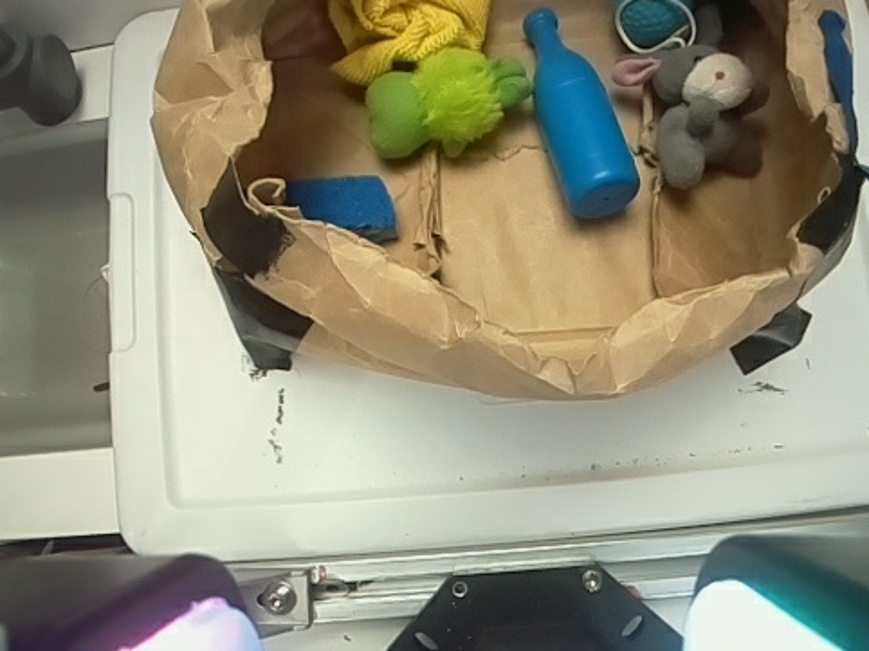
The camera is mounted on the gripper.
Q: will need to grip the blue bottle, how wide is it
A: 3.3cm
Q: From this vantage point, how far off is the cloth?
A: 26.4cm
